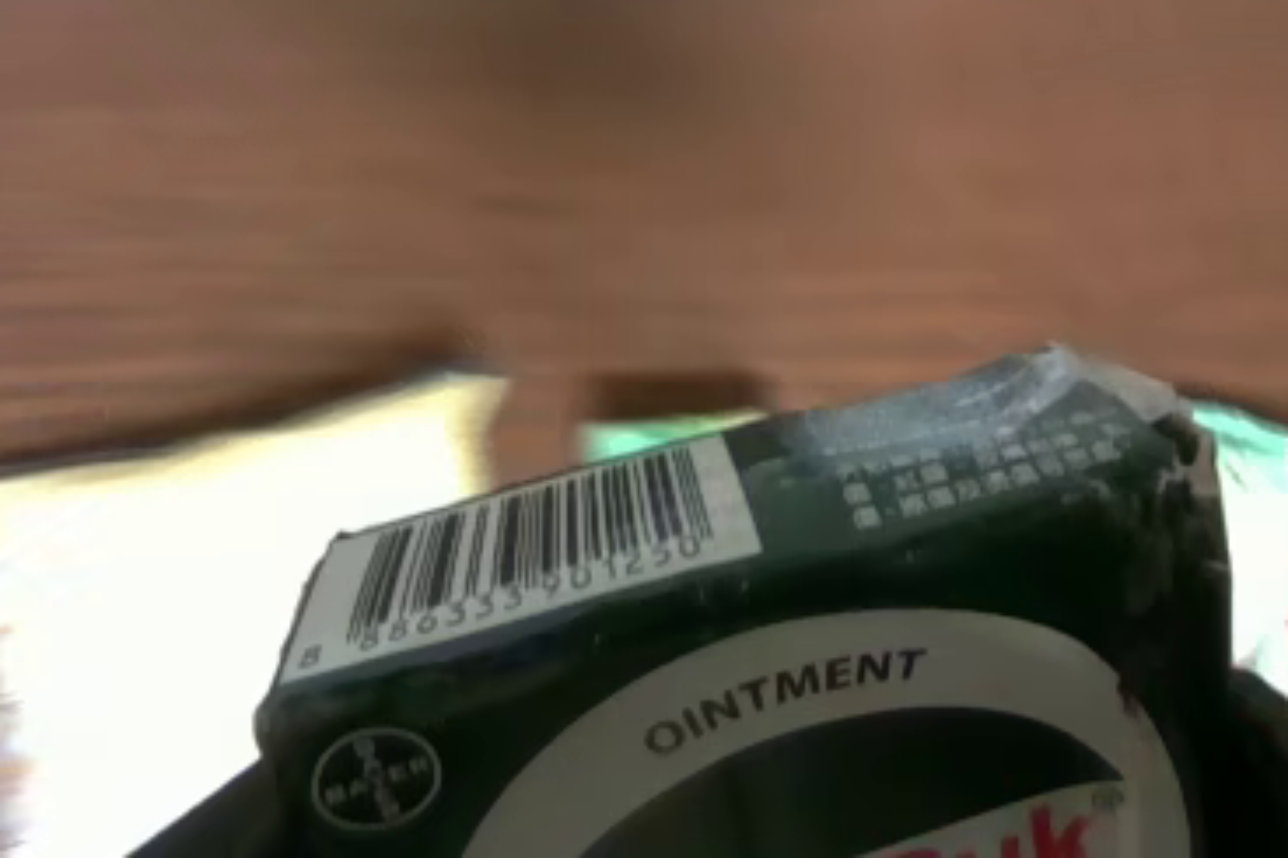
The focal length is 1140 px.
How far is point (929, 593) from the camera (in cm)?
7.2
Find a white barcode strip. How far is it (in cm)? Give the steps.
Position in the image: (635, 520)
Edge pixels: (304, 615), (738, 492)
Size in the image = √((738 - 304)² + (615 - 492)²) = 451 px
Physical size ≈ 3.0 cm
Depth = focal length × physical size / size in the image = 1140 × 3.0 / 451 = 7.6 cm
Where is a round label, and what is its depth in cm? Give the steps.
Position in the image: (876, 782)
Edge pixels: (505, 789), (1177, 789)
Size in the image = 1177 - 505 = 672 px
Physical size ≈ 4.5 cm
Depth = focal length × physical size / size in the image = 1140 × 4.5 / 672 = 7.6 cm
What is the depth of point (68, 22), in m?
0.312
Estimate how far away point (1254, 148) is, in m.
0.394
